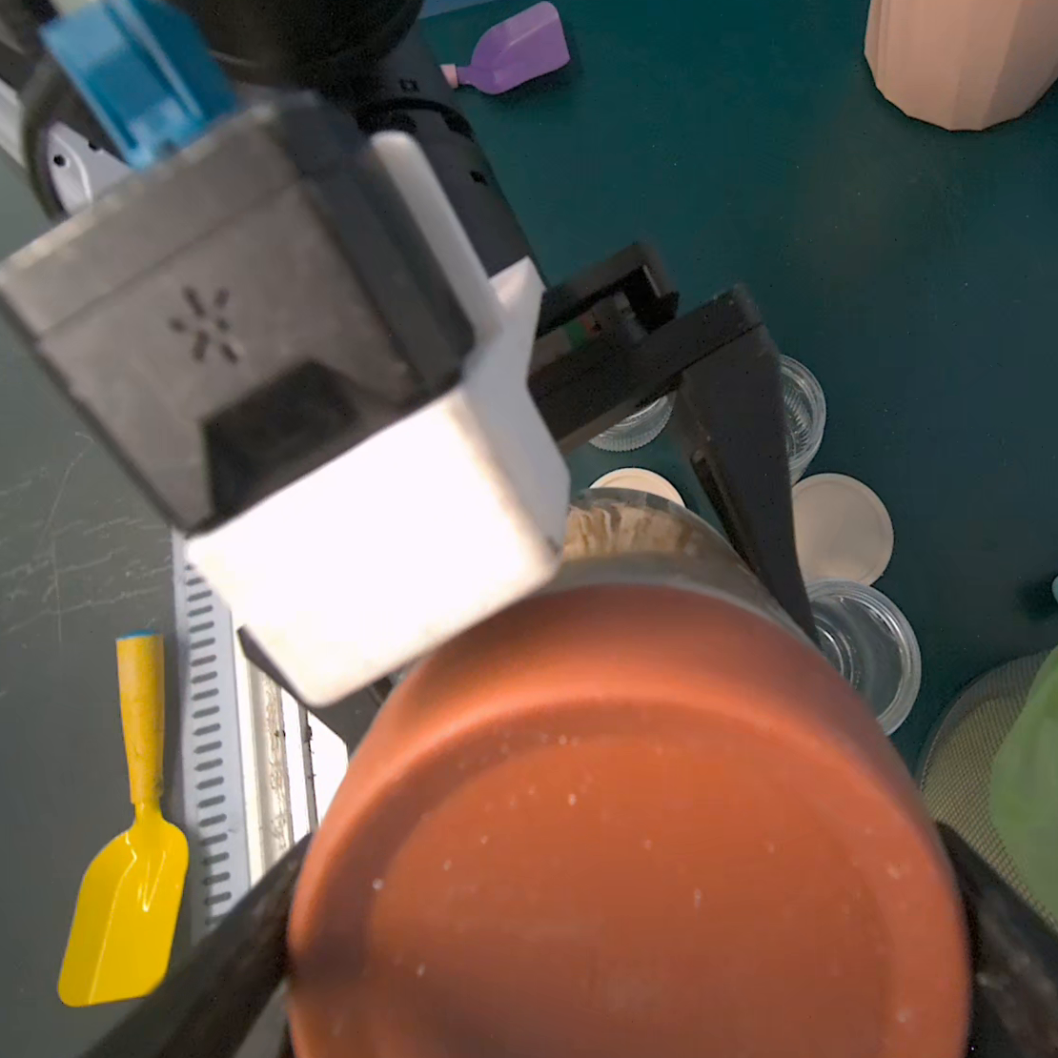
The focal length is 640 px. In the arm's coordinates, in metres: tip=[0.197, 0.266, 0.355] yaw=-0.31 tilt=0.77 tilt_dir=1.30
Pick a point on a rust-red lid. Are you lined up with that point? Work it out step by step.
Rust-red lid: pixel (628, 863)
Spot straight below the gripper: (606, 871)
Offset right in the image ~ 0.004 m
Offset up in the image ~ 0.005 m
Image right, in the arm's axes = (cos(yaw), sin(yaw)) = (cos(-0.31), sin(-0.31)) = (0.952, -0.305)
Image up, in the arm's axes = (-sin(yaw), cos(yaw)) = (0.305, 0.952)
Move = offset right * image right + offset up * image up = 0.004 * (0.952, -0.305) + 0.005 * (0.305, 0.952) = (0.005, 0.004) m
Goal = tip + move = (0.197, 0.266) + (0.005, 0.004) = (0.202, 0.270) m
Distance to move = sqrt(0.005**2 + 0.004**2) = 0.006 m
Lined up (within 0.02 m)? 0.006 < 0.02, so yes
